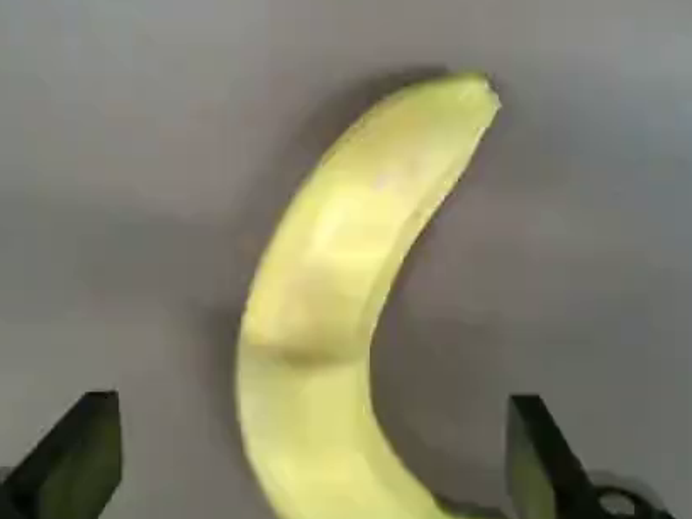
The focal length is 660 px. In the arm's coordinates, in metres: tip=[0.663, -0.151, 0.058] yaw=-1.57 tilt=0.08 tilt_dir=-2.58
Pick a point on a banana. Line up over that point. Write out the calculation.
Banana: at (314, 351)
Going straight down, the gripper lands at: (320, 340)
Offset right in the picture: about -0.002 m
Offset up in the picture: about -0.004 m
Picture right, in the arm's axes = (cos(yaw), sin(yaw)) = (cos(-1.57), sin(-1.57)) = (0.001, -1.000)
Picture up, in the arm's axes = (-sin(yaw), cos(yaw)) = (1.000, 0.001)
Move = offset right * picture right + offset up * picture up = -0.002 * (0.001, -1.000) + (-0.004) * (1.000, 0.001) = (-0.004, 0.002) m
Goal = tip + move = (0.663, -0.151) + (-0.004, 0.002) = (0.659, -0.149) m
Length of the move = sqrt((-0.004)^2 + 0.002^2) = 0.004 m
Lined up before moving (within 0.02 m)? 0.004 < 0.02, so yes
